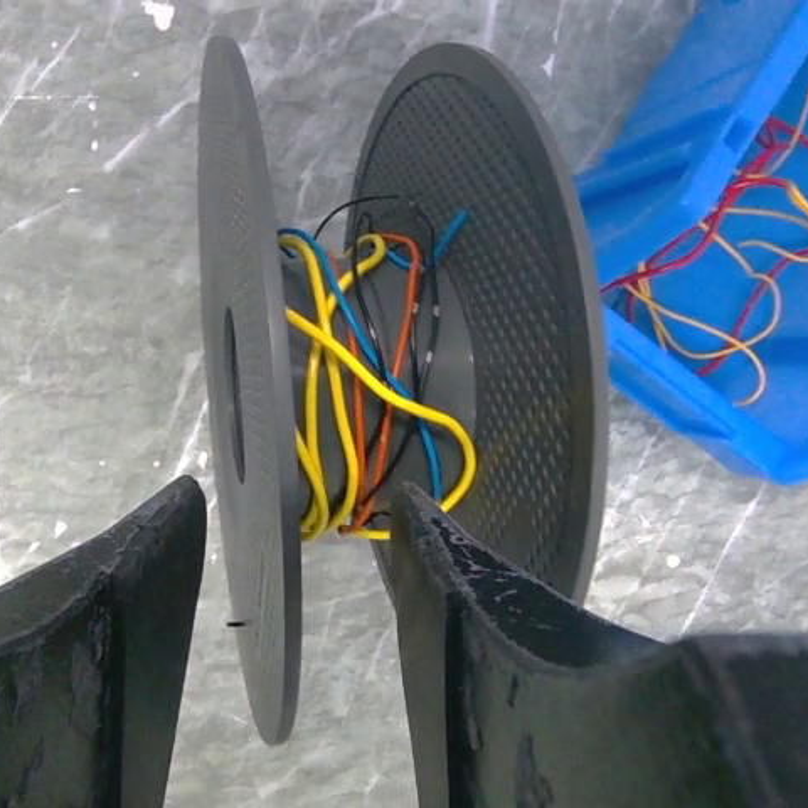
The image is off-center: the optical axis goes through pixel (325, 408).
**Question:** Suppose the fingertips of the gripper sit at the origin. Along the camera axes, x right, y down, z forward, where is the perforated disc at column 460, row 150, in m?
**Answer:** (0.042, -0.087, 0.045)

